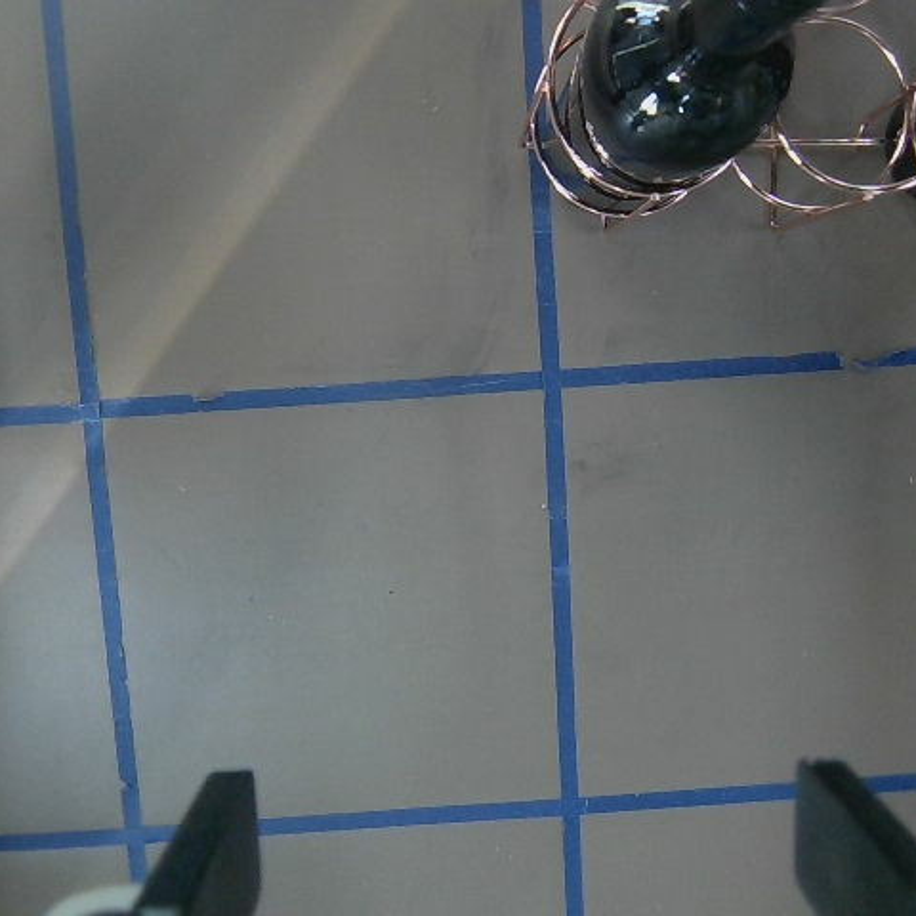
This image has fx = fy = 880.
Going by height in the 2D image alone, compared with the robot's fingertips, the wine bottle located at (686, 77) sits higher.
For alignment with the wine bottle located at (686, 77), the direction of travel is right.
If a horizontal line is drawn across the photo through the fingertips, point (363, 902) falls below it.
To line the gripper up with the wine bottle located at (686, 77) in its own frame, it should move 6.1 centimetres to the right and 16.8 centimetres up.
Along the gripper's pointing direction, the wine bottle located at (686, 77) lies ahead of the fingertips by 13.4 centimetres.
